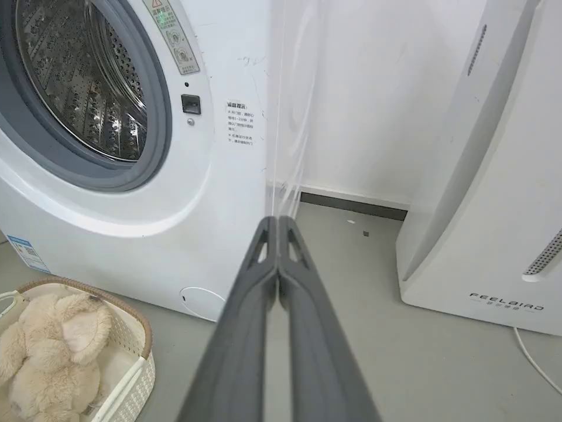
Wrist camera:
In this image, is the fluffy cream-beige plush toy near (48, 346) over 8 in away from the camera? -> Yes
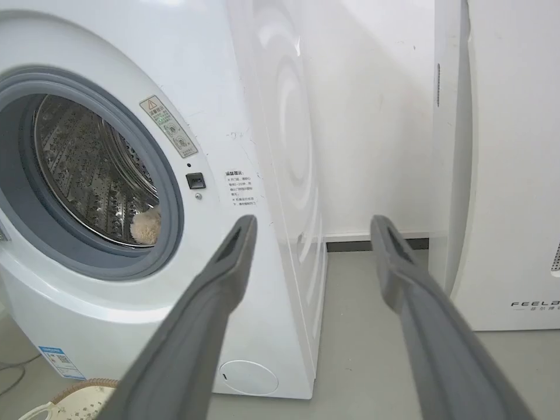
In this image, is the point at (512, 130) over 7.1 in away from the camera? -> Yes
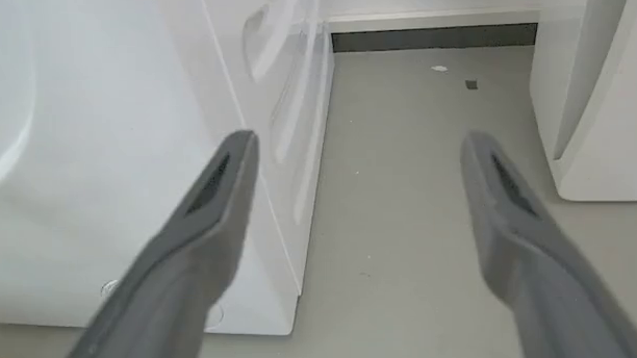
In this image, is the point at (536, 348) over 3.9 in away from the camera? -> No
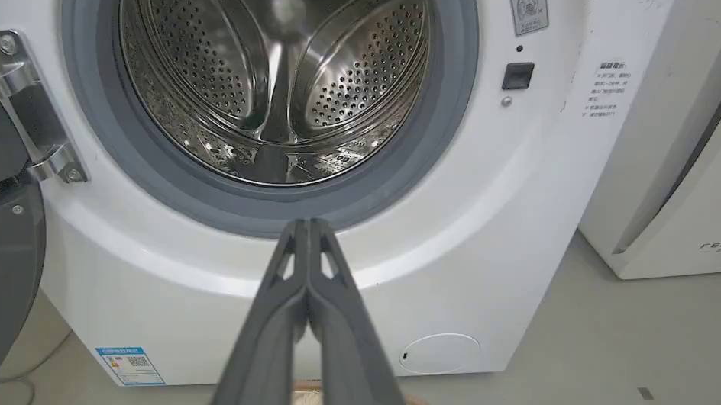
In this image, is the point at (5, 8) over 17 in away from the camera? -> No
